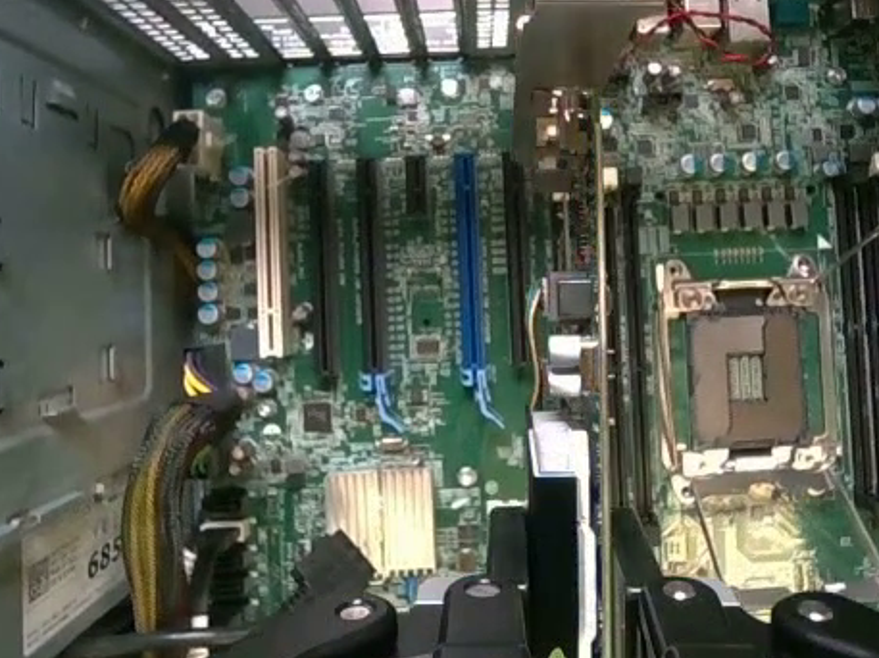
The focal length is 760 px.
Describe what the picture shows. The picture looks down into a computer case at a green motherboard with expansion slots, a processor socket, a silver heatsink and bundled cables, with black gripper fingers around an upright card at the bottom.
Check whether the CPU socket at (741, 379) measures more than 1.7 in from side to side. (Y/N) Y
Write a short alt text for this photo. A robot gripper holds an upright circuit card over a green motherboard inside a computer case.
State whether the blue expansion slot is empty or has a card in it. The blue expansion slot is empty.
